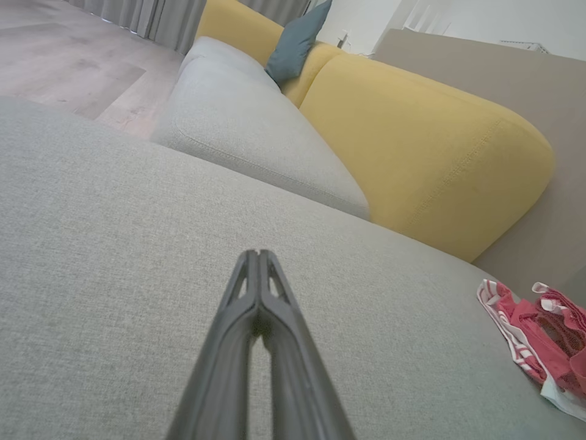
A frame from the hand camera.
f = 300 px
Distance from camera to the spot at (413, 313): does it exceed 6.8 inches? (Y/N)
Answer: Y
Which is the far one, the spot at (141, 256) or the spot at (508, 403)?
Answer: It would be the spot at (508, 403).
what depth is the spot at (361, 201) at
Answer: Close to 31 inches.
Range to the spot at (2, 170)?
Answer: I'd say 9 inches.
